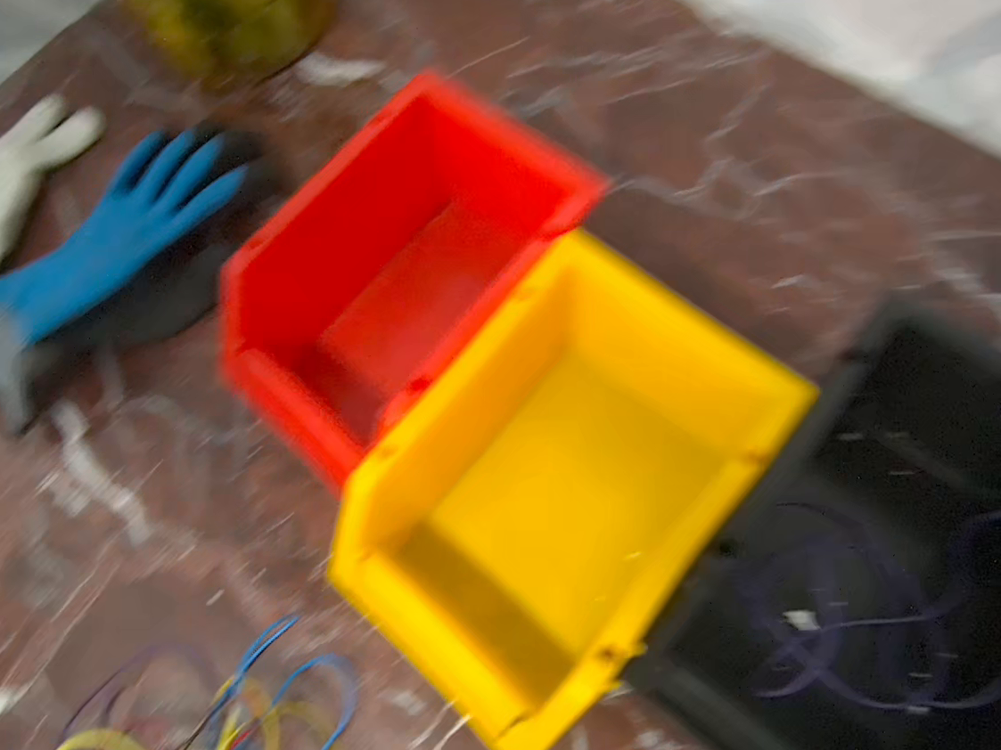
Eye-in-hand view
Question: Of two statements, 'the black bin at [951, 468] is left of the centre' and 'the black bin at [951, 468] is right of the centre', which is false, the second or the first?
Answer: the first

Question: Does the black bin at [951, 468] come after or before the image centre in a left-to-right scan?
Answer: after

